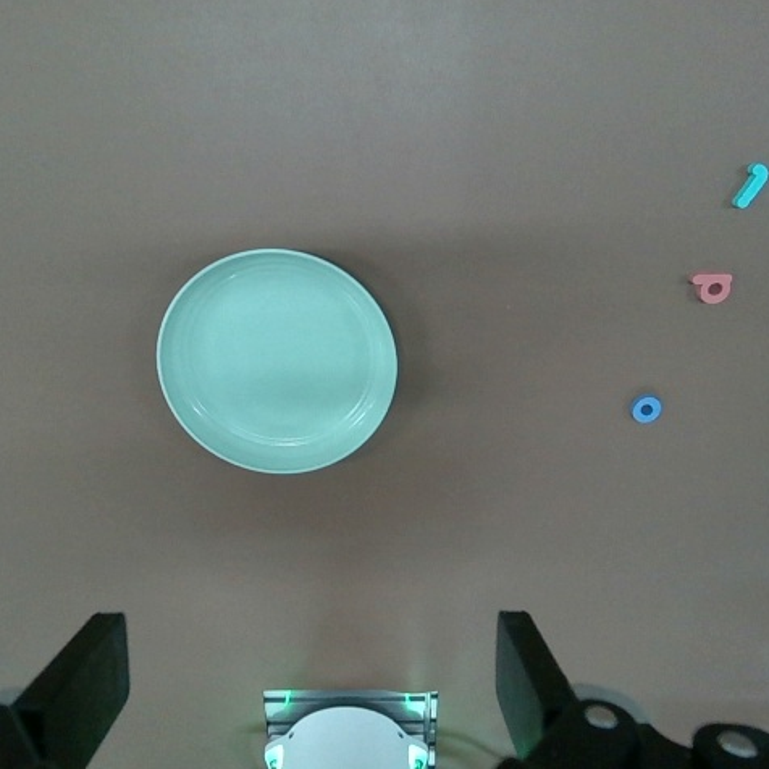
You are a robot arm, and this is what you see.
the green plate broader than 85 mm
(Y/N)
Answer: Y
